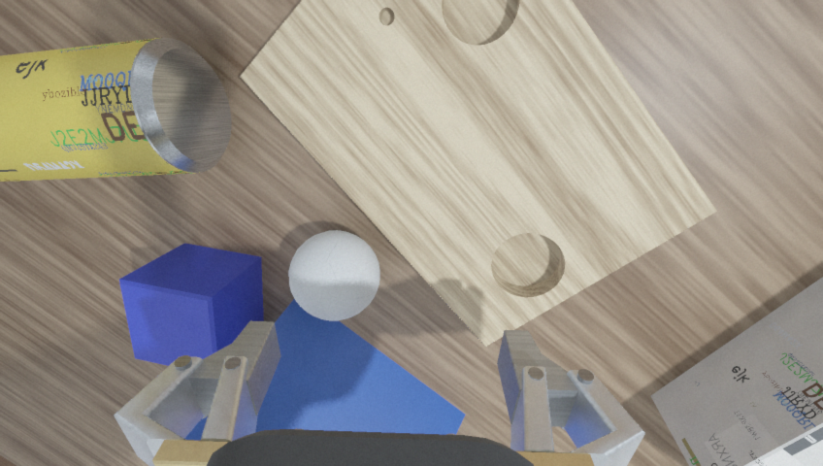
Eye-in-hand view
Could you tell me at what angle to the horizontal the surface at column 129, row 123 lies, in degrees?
about 7 degrees
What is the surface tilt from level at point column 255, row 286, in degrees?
about 90 degrees
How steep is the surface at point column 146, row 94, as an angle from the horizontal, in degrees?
about 47 degrees
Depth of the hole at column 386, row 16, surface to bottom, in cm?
about 0.5 centimetres
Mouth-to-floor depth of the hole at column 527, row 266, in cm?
about 1.1 centimetres
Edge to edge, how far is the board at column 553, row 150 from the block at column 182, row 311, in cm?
about 6.8 centimetres
